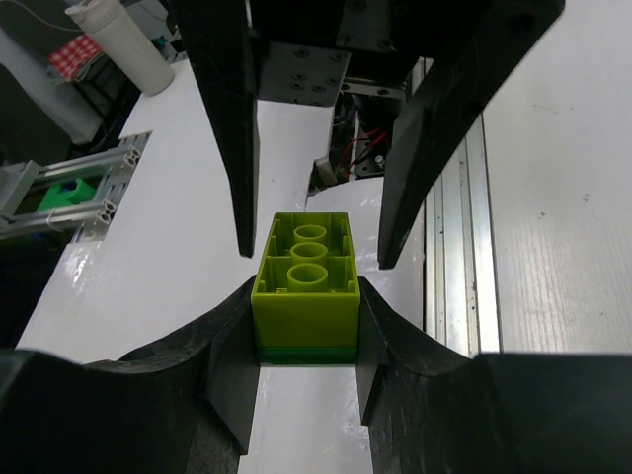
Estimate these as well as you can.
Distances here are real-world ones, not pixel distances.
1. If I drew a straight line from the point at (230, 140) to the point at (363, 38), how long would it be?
6.1 cm
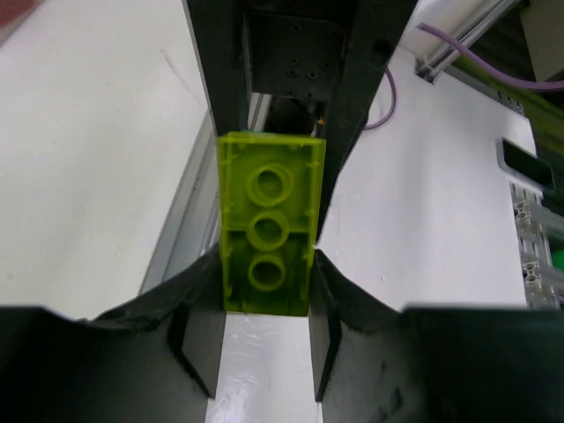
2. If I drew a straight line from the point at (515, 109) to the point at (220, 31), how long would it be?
89.3 cm
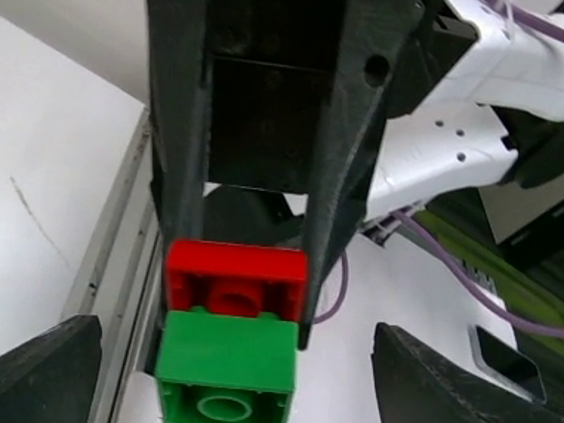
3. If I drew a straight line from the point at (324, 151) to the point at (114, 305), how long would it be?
39.5 cm
